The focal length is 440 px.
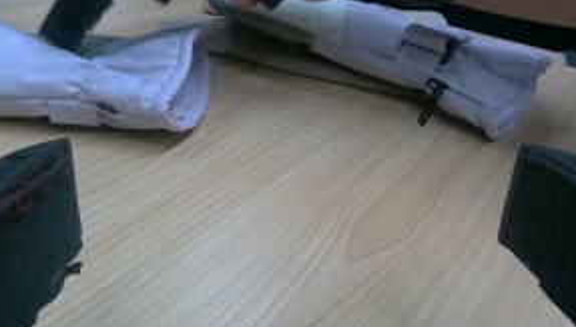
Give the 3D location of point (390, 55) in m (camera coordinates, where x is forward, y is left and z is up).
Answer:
(0.296, -0.068, 0.073)

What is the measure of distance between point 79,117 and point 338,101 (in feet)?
0.543

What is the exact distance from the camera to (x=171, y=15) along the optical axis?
43.0 cm

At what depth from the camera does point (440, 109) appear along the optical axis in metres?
0.305

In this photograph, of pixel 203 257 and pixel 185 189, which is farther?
pixel 185 189

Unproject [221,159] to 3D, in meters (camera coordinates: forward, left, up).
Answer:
(0.230, 0.036, 0.002)

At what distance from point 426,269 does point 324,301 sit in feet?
0.153

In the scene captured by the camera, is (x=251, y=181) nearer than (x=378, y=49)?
Yes

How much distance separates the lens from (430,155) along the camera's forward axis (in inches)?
9.97

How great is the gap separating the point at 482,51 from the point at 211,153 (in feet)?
0.595

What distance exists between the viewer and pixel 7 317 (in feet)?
0.213

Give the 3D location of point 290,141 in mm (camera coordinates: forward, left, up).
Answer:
(252, 0, 13)

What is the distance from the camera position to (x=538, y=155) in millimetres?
85

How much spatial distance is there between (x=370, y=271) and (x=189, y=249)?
0.072m

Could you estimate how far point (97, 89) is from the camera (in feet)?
0.709

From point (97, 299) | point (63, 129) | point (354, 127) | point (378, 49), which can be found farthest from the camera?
point (378, 49)

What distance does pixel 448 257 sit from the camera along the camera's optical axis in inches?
7.41

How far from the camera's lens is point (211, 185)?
0.211 metres

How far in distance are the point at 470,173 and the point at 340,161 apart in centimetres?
6.9

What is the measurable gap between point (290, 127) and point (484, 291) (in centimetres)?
13.6

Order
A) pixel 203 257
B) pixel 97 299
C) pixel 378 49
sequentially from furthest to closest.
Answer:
pixel 378 49, pixel 203 257, pixel 97 299

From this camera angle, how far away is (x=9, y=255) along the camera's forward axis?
6.4 cm
